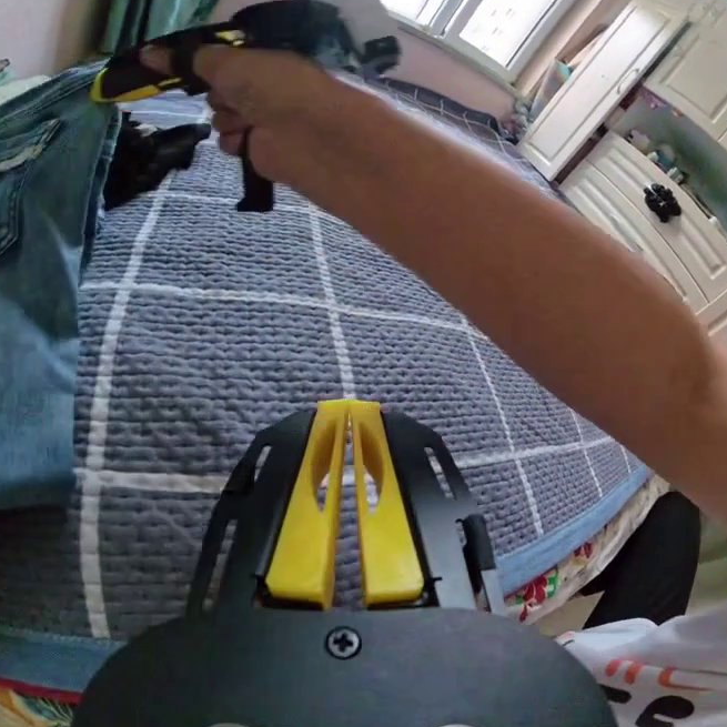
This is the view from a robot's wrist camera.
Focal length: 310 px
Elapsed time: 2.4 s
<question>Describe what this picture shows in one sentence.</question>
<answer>A black and yellow gripper is seen above a bed with a grey checked cover, with jeans on the left and a person's arm reaching across holding another black and yellow device.</answer>
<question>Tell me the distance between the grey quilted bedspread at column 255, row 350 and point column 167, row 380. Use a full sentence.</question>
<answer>The estimated distance from point column 167, row 380 to the grey quilted bedspread at column 255, row 350 is 6.8 cm.</answer>
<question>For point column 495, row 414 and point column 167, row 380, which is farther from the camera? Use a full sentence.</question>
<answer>For point column 495, row 414 versus point column 167, row 380, the deeper object is point column 495, row 414.</answer>
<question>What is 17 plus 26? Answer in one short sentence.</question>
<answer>17 plus 26 is 43.</answer>
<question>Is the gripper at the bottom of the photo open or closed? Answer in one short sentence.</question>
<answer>The gripper looks closed, or very nearly so.</answer>
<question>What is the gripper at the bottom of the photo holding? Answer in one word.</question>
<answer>Nothing</answer>
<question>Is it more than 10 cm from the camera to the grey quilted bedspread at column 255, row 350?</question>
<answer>yes</answer>
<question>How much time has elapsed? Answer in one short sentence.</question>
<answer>The elapsed time is 2.4 s.</answer>
